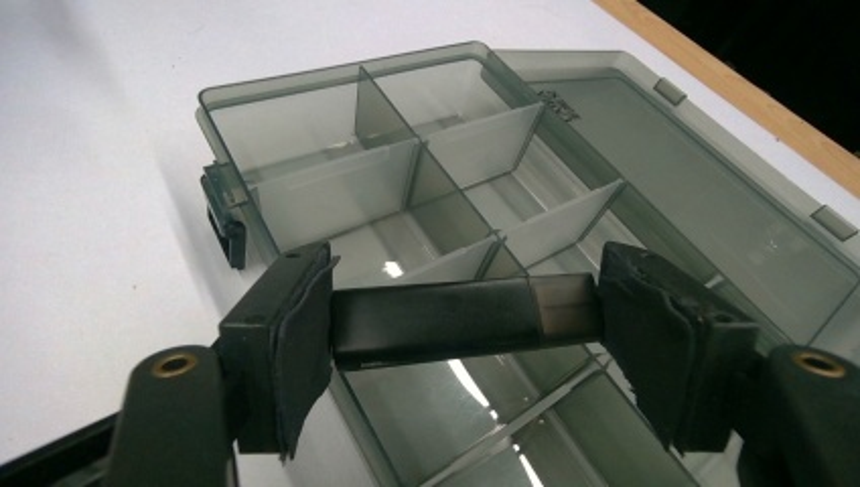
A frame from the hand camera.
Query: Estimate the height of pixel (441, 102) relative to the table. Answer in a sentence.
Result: Relative to the table, the height of pixel (441, 102) is 1.6cm.
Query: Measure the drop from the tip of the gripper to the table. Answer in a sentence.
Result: The fingertips are 5.7cm off the table.
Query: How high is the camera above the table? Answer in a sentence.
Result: The lens's height over the table is 14.9cm.
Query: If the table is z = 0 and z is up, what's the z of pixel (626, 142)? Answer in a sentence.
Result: Measured up from the table, pixel (626, 142) is at 0.0cm.
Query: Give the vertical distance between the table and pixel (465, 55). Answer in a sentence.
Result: Pixel (465, 55) is 3.7cm above the table.
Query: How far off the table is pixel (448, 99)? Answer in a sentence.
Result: Measured up from the table, pixel (448, 99) is at 1.7cm.
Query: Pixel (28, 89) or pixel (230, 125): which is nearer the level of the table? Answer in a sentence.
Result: Of pixel (28, 89) and pixel (230, 125), pixel (28, 89) is lower.
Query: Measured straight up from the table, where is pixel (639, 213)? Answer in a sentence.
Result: Relative to the table, the height of pixel (639, 213) is 3.7cm.
